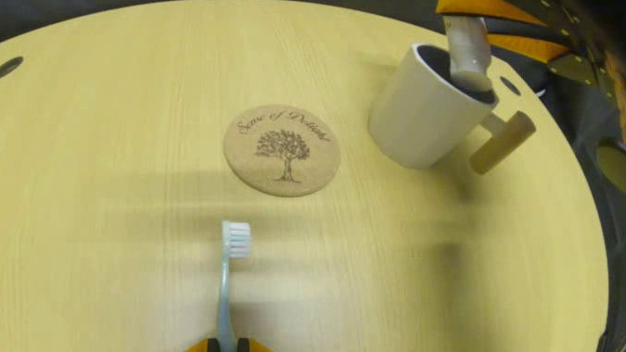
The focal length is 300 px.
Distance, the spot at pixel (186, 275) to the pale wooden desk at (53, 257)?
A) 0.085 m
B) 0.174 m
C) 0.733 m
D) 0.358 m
A
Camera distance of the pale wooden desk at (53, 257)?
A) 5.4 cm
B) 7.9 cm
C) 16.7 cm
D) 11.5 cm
D
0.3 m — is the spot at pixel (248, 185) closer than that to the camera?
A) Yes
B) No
A
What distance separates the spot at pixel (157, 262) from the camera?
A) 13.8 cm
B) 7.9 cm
A
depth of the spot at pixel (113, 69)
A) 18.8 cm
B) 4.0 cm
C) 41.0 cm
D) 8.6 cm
A
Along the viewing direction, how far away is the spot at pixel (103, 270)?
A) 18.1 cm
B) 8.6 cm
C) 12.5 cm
C
